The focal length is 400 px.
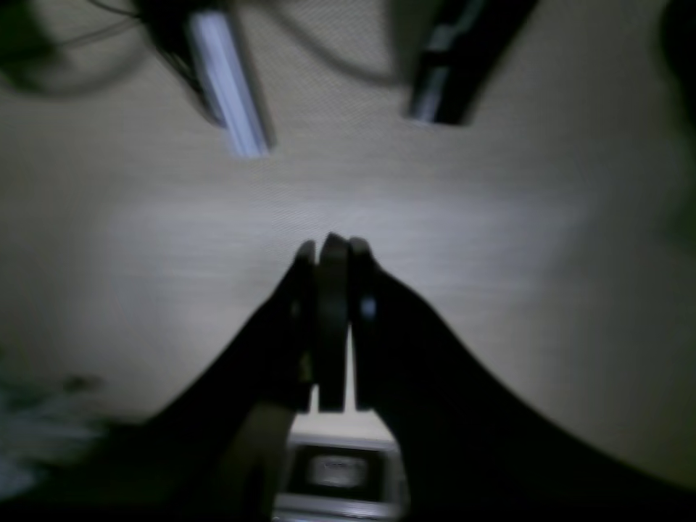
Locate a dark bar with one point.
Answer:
(449, 66)

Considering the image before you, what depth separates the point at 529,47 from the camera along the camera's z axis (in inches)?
23.19

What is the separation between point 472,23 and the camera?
0.57 m

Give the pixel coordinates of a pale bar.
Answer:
[228,79]

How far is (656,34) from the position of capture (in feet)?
1.84

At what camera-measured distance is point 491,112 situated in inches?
26.00

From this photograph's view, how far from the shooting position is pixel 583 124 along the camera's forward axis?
2.160ft

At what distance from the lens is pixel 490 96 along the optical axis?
643mm
